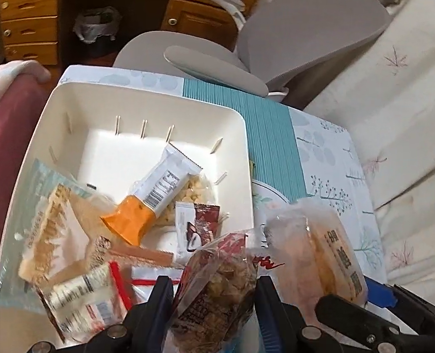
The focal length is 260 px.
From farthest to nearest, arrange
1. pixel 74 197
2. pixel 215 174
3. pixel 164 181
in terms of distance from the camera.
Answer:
1. pixel 215 174
2. pixel 164 181
3. pixel 74 197

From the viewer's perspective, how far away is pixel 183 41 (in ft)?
2.79

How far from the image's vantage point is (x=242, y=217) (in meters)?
0.28

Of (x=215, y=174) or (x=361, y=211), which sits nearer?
(x=215, y=174)

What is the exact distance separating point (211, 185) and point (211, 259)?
267 millimetres

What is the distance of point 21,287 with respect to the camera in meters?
0.16

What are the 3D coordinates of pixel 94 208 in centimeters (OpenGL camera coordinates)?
(-13.3, -3.2, -25.7)

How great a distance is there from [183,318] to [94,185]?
10.25 inches

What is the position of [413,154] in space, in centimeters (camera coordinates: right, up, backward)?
(39.8, 6.4, -41.8)

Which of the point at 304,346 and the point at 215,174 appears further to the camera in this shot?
the point at 215,174

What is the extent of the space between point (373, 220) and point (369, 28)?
426 millimetres

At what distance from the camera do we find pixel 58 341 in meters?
0.20

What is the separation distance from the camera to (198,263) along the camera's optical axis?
101 millimetres

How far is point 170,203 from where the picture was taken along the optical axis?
0.971ft

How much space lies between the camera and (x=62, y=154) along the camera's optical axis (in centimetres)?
30.1

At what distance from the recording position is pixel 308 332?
71mm

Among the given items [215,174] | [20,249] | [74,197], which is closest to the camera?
[20,249]

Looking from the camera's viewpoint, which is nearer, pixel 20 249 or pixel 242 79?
pixel 20 249

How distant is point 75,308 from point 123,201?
0.394 feet

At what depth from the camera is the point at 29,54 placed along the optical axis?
0.95 meters

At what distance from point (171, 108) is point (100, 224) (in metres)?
0.17

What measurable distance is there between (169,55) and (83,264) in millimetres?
387

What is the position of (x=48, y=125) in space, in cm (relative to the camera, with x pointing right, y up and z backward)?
(-19.2, 6.6, -25.1)
